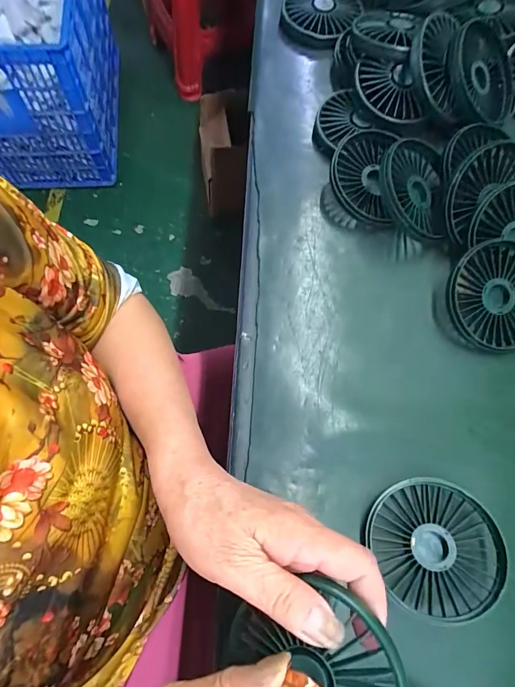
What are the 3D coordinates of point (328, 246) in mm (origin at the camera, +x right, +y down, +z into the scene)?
(64, -85, 343)

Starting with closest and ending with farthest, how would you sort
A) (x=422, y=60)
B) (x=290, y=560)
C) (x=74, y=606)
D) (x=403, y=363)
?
(x=290, y=560)
(x=74, y=606)
(x=403, y=363)
(x=422, y=60)

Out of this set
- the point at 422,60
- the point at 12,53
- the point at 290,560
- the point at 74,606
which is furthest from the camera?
the point at 12,53

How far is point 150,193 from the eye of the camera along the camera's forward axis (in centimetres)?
122.2

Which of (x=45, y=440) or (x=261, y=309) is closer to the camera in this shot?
(x=45, y=440)

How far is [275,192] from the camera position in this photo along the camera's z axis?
0.371 meters

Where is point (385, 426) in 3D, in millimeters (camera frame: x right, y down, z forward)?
(99, 66, 280)

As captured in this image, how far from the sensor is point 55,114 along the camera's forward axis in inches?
37.63

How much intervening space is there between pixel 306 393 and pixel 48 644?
0.224 metres

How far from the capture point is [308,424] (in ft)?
0.892

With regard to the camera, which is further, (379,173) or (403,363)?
(379,173)

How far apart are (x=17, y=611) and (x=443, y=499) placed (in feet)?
0.886

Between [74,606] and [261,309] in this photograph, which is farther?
[261,309]

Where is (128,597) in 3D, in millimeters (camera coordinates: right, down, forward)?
(-101, 200, 259)

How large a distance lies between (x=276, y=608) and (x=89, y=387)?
0.165 meters

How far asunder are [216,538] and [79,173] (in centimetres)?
124.3

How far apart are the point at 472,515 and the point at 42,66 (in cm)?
113.4

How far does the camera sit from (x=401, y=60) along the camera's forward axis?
14.96 inches

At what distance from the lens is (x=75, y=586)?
195mm

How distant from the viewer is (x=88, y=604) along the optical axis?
20.4cm

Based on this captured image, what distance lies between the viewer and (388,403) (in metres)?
0.284

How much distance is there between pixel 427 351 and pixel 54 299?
0.931 feet

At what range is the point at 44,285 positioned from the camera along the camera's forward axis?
0.748 ft
